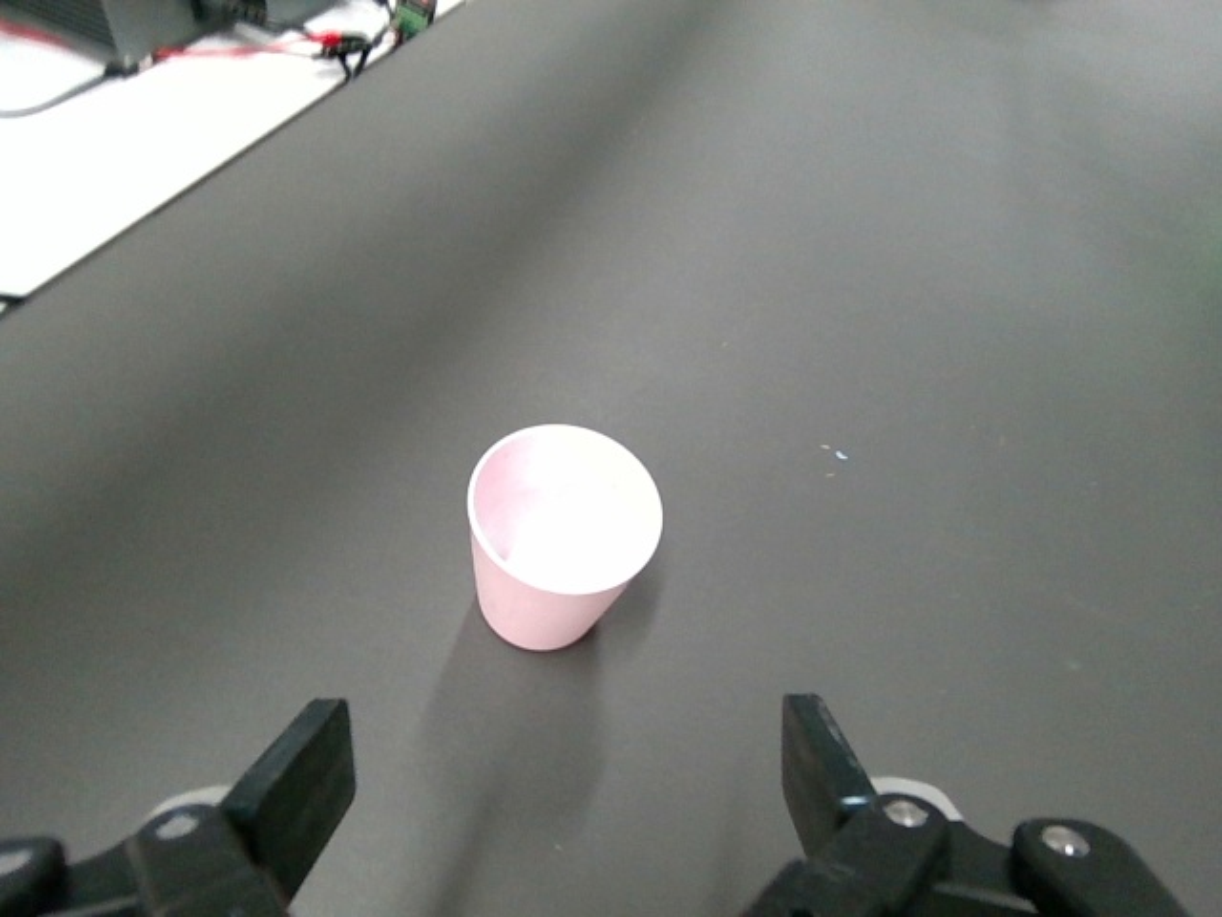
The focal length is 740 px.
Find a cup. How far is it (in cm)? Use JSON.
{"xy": [560, 537], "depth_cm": 34.6}
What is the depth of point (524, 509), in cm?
33.1
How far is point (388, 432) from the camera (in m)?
0.39
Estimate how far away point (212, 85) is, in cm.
53.6
